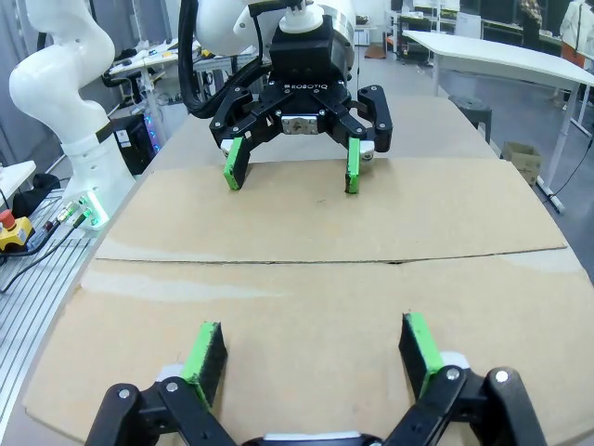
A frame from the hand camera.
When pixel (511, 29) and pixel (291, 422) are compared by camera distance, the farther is pixel (511, 29).
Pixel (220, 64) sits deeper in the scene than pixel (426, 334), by 61.8 in.
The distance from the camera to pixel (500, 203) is 8.7 in.
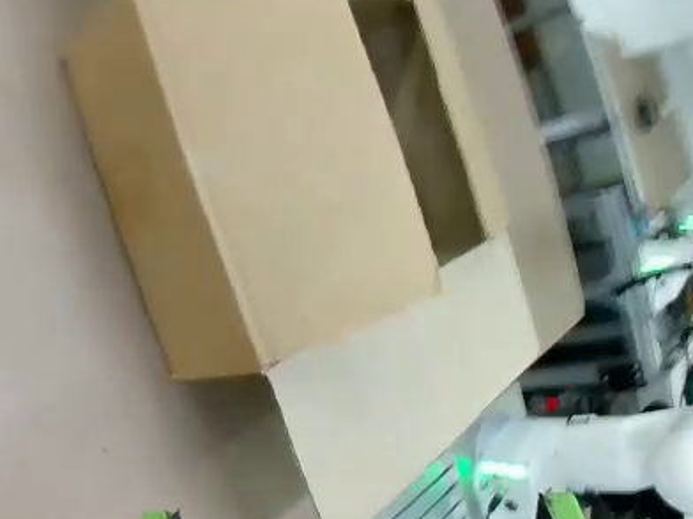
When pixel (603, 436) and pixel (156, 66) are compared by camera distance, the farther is pixel (603, 436).
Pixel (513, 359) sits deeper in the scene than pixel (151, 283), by 7.1 in.
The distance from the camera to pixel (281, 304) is 14.3 in.
